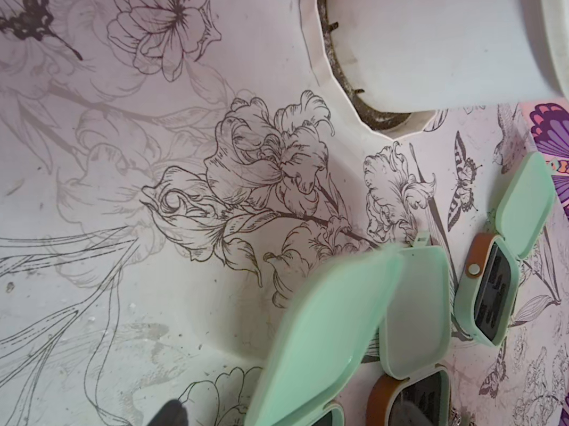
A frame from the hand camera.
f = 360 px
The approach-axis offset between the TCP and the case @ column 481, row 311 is 269 mm.
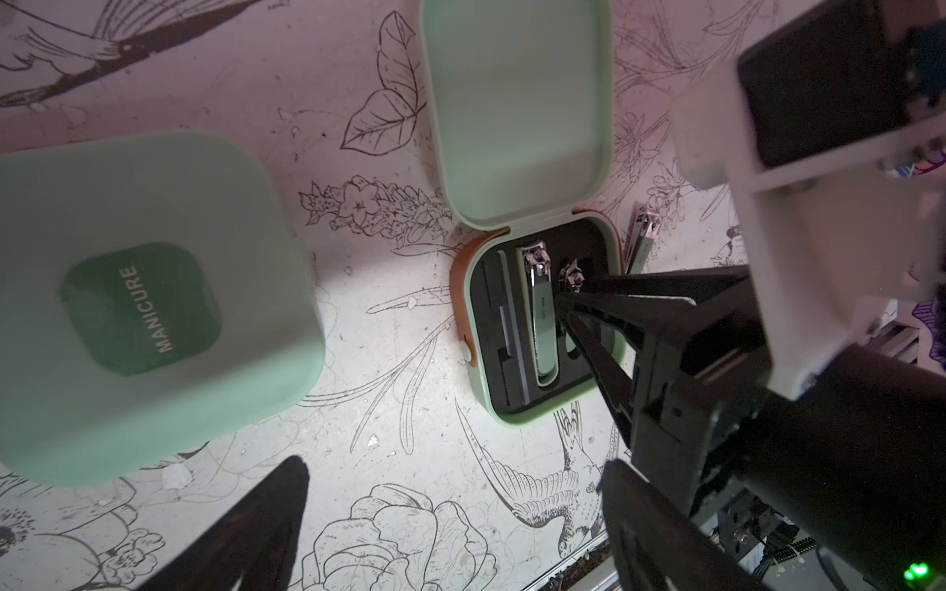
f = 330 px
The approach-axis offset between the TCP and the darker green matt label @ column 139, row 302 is 40 mm.
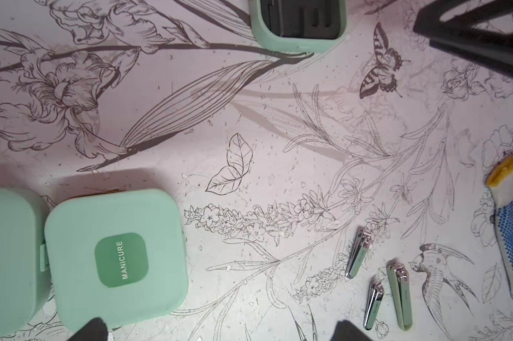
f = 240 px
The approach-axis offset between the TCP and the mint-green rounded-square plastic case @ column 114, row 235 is 102 mm.
